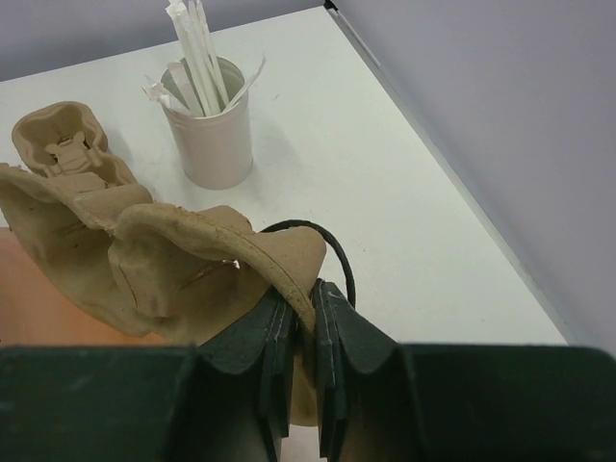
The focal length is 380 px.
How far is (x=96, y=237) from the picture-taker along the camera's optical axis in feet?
0.769

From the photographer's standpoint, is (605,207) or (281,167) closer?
(605,207)

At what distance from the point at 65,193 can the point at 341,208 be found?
1.365 feet

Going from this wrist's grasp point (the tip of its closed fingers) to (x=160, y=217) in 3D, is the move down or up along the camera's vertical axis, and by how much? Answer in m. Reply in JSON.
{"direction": "up", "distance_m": 0.023}

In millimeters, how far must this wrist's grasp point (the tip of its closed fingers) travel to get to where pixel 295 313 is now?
34

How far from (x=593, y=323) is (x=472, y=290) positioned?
160 mm

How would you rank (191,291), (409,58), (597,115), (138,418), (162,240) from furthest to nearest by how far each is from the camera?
1. (409,58)
2. (597,115)
3. (191,291)
4. (162,240)
5. (138,418)

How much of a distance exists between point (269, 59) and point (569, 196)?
0.523 metres

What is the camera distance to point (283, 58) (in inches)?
27.06

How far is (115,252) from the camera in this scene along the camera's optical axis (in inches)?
6.64

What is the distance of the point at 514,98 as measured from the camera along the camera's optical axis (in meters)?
0.480

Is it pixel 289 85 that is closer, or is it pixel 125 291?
pixel 125 291

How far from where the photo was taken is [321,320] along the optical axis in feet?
0.347

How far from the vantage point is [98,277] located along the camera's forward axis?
0.772 ft

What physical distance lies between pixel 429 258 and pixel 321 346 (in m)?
0.480

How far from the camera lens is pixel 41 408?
2.9cm

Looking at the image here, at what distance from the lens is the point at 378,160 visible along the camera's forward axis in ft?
1.984

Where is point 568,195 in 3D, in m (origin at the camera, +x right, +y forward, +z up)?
(0.323, 0.462, 0.042)

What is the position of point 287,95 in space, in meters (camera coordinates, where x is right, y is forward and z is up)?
(-0.032, 0.648, 0.229)

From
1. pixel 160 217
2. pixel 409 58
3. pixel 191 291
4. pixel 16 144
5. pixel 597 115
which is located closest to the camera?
pixel 160 217

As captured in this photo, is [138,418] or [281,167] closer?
[138,418]

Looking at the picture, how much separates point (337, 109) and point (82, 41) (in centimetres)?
45.6

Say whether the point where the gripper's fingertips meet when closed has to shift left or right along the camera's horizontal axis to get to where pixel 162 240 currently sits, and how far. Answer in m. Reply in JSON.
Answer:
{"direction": "left", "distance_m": 0.059}

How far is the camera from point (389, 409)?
0.038 meters

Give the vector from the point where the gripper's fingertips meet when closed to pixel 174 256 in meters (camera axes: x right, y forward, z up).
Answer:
(-0.057, 0.022, 0.007)

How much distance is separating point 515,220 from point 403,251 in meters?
0.176

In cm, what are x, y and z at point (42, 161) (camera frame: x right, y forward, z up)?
(-35.3, 50.3, 9.2)
